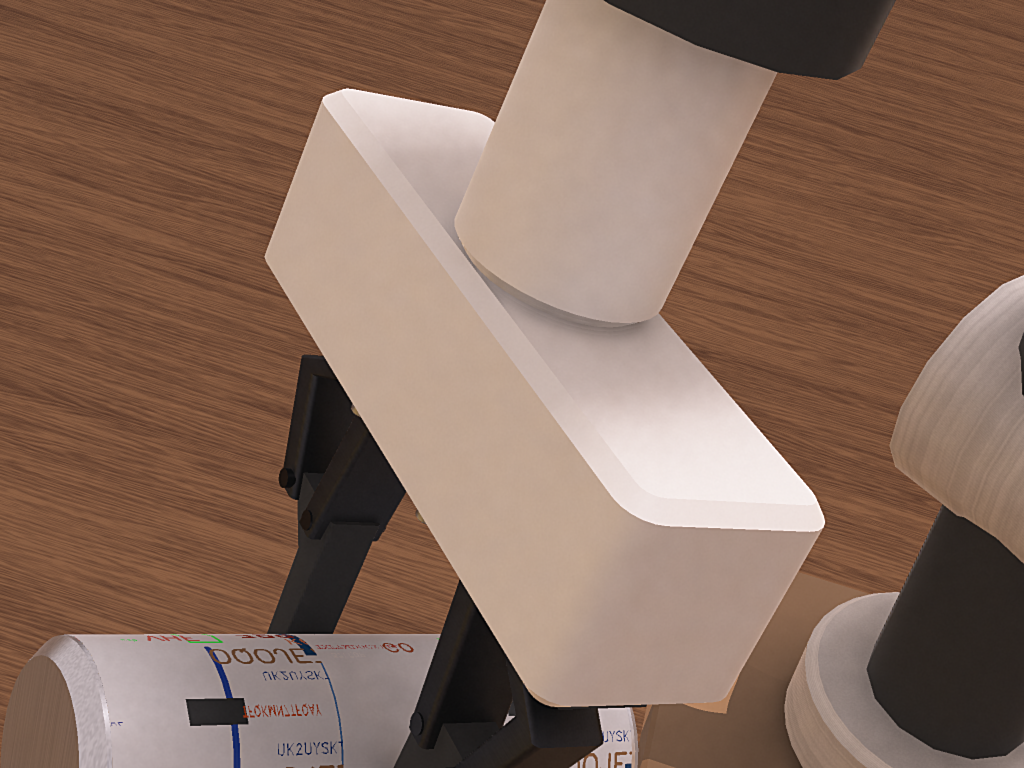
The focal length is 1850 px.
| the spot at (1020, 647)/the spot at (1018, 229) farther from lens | the spot at (1018, 229) |
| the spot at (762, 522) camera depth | 302 millimeters |
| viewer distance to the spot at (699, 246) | 2149 millimeters |
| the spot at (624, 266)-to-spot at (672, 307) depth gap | 1713 millimeters |
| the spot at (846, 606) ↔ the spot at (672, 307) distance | 1301 millimeters |
